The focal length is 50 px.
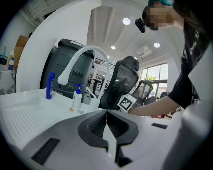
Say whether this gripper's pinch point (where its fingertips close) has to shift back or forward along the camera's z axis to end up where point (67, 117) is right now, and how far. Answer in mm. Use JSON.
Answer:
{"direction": "forward", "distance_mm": 88}

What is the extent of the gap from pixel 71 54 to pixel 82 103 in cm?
52.6

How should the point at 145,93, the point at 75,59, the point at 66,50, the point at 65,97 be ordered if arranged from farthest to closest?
the point at 145,93
the point at 66,50
the point at 65,97
the point at 75,59

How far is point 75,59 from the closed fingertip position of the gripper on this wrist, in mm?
161

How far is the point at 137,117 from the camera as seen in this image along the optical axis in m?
0.062

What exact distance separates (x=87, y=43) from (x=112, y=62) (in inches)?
149.25

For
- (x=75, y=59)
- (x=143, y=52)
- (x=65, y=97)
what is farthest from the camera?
(x=143, y=52)

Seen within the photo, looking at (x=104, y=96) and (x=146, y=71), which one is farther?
(x=146, y=71)

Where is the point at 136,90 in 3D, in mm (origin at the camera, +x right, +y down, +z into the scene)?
(530, 94, 799)

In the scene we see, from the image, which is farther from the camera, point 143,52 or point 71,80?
point 143,52

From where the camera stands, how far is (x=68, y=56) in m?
0.422

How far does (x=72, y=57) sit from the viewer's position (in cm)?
11.7

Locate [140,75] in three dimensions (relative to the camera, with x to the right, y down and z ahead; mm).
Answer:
(4354, -1222, 5605)

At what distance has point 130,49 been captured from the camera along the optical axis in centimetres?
436.9

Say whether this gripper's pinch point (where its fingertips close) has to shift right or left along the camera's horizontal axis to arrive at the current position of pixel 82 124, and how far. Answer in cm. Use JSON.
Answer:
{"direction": "left", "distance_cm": 3.8}

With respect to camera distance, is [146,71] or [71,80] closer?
[71,80]

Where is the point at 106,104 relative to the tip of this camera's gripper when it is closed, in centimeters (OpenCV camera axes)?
(-1.1, 18.3, 46.9)

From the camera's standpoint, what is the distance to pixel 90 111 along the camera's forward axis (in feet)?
0.916

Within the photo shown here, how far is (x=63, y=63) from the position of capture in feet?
1.356

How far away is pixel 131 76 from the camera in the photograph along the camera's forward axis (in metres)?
0.644

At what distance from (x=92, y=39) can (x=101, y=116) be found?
6.903 meters

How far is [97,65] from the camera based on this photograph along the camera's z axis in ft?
18.510

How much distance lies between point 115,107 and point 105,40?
6.360m

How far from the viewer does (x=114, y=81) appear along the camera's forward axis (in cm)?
57.4

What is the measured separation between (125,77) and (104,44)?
613.8 centimetres

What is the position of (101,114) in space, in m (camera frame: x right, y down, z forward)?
(-0.008, 0.055, 0.086)

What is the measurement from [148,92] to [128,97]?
0.986 meters
